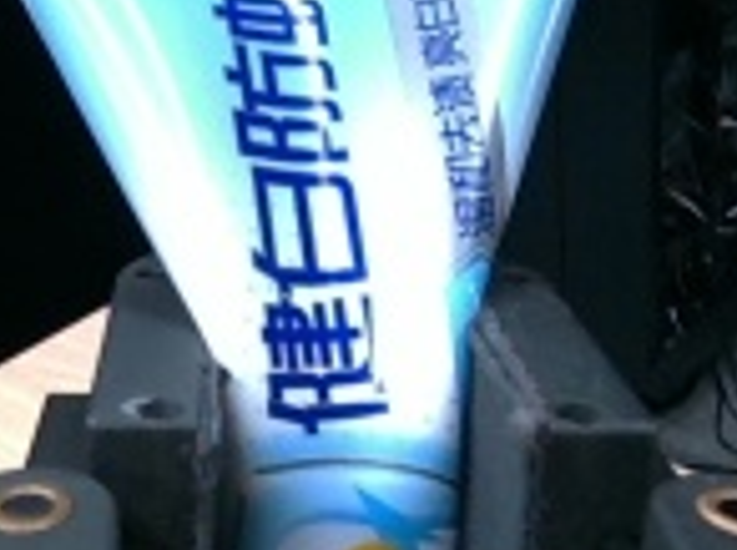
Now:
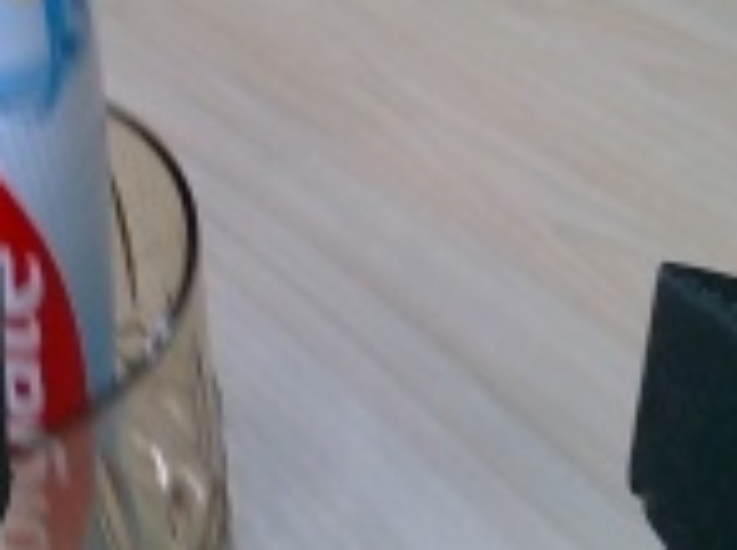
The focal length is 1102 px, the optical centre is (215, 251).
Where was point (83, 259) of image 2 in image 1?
out of view
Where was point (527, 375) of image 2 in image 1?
out of view
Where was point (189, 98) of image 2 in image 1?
out of view
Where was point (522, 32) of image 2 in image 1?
out of view
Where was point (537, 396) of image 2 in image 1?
out of view
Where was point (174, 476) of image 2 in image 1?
out of view
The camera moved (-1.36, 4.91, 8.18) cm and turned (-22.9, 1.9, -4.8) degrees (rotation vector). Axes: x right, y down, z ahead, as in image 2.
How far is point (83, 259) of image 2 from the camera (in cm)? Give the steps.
Same point in image 1: out of view, so can't triangulate
Depth by eye ≈ 16.3 cm
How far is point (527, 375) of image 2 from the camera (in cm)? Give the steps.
Same point in image 1: out of view, so can't triangulate
Depth by eye ≈ 26.1 cm
